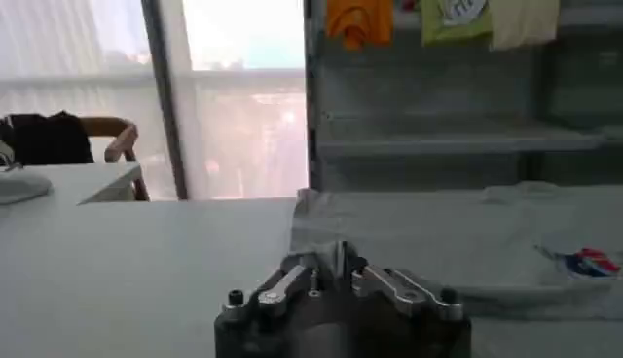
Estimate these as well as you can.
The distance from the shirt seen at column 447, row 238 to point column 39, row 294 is four hundred fifteen millimetres.
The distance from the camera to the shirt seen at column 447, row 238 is three hundred sixty-four millimetres.
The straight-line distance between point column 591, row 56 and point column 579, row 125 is two hundred twenty-six millimetres.
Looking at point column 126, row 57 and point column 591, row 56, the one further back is point column 126, row 57.
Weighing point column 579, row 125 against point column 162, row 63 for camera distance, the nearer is point column 579, row 125.
